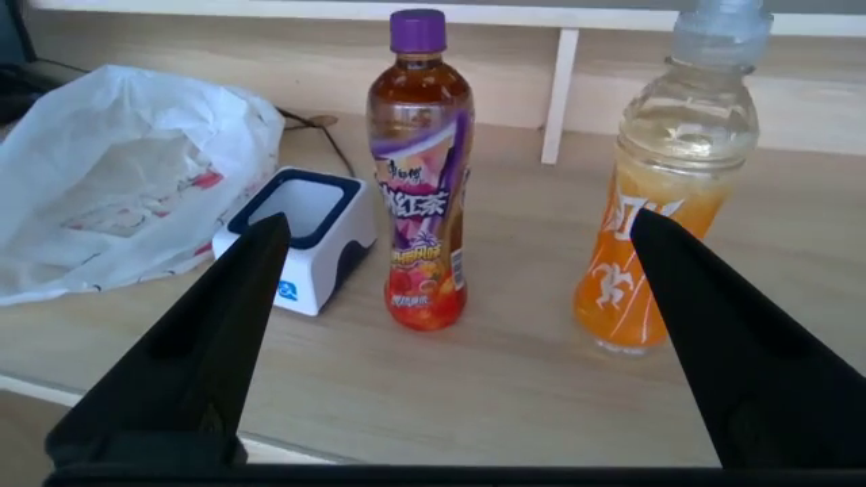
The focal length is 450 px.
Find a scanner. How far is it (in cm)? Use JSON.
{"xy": [305, 237], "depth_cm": 34.0}
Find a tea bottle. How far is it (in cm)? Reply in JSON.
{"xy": [424, 176], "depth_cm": 25.6}
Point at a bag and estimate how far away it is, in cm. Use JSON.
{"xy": [122, 176], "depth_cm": 55.0}
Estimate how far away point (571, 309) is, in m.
0.363
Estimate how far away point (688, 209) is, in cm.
24.0
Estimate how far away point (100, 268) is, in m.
0.366
